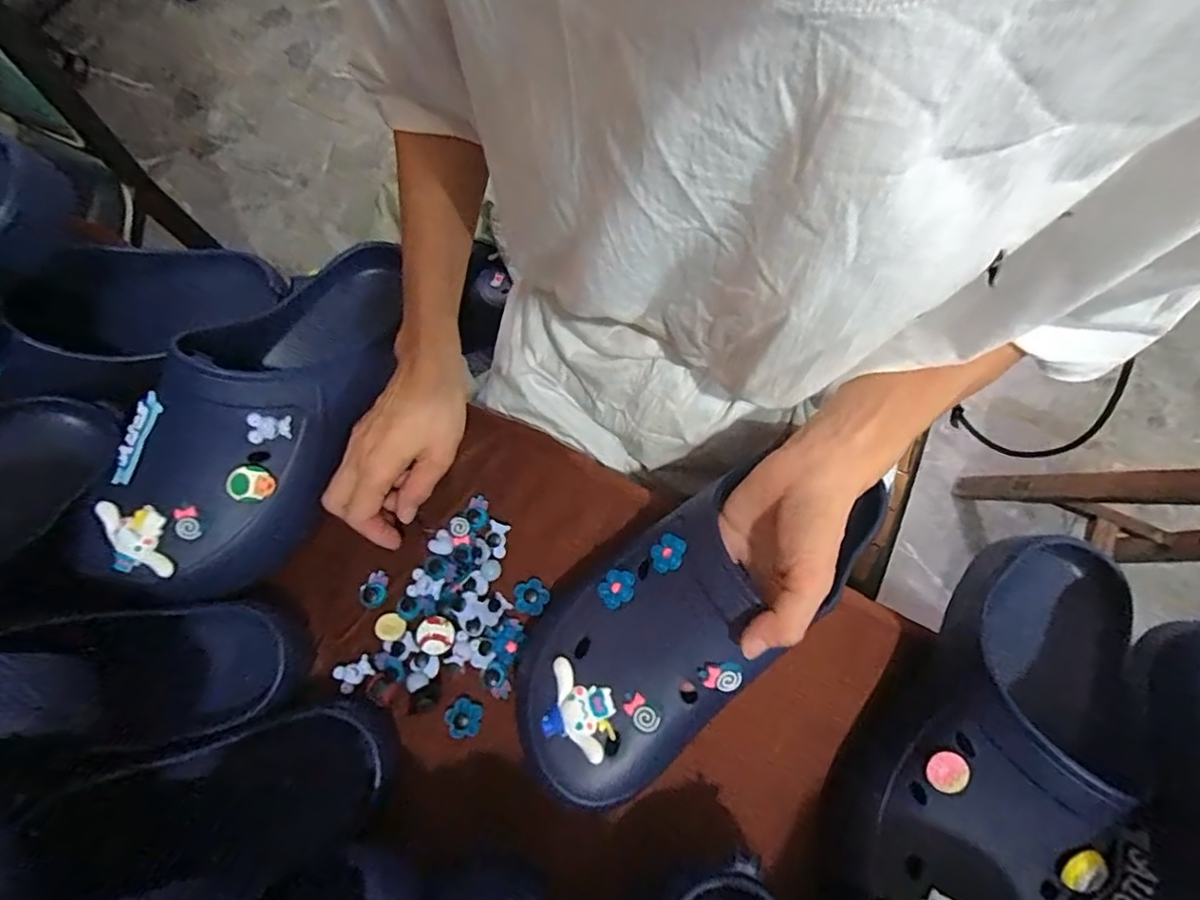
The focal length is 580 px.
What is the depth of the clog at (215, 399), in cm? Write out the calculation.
Edges: (374, 242), (163, 601)
True size ≈ 28.8 cm
Size in the image = √((374 − 163)² + (601 − 242)²) = 416 px
Distance = focal length × true size / size in the image = 580 × 28.8 / 416 = 40.2 cm
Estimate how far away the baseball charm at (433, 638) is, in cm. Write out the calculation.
Edges: (415, 635), (456, 635)
True size ≈ 2.9 cm
Size in the image = 456 − 415 = 41 px
Distance = focal length × true size / size in the image = 580 × 2.9 / 41 = 41.0 cm
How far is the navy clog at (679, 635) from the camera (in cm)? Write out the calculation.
Edges: (558, 797), (885, 480)
True size ≈ 27.8 cm
Size in the image = √((885 − 558)² + (797 − 480)²) = 455 px
Distance = focal length × true size / size in the image = 580 × 27.8 / 455 = 35.4 cm
